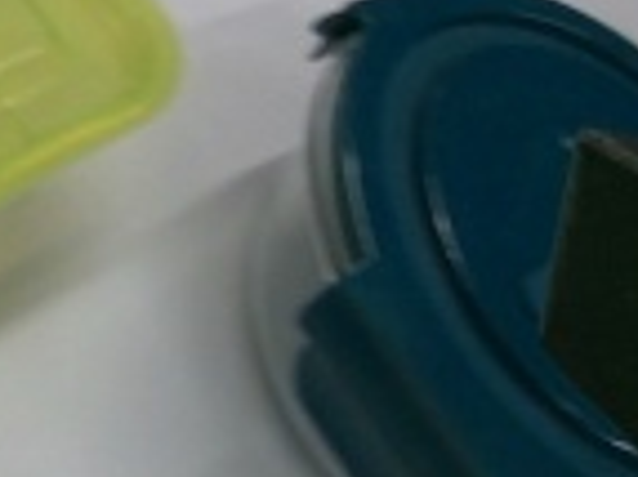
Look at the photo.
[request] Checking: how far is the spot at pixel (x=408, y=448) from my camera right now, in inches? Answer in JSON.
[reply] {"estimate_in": 7.2}
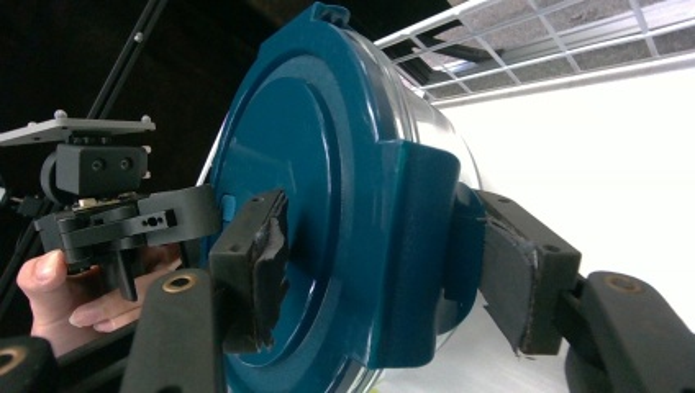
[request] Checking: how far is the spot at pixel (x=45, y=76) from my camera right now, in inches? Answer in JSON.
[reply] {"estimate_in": 35.4}
